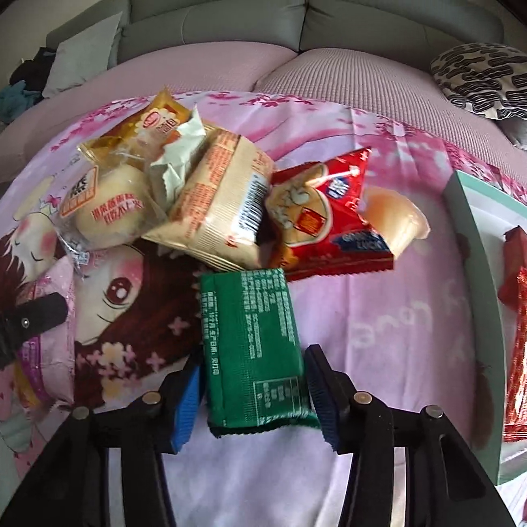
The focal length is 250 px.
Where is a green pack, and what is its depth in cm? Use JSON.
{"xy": [251, 348], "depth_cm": 9.9}
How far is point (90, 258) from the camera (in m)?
0.155
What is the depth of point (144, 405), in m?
0.070
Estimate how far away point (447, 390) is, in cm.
10.3
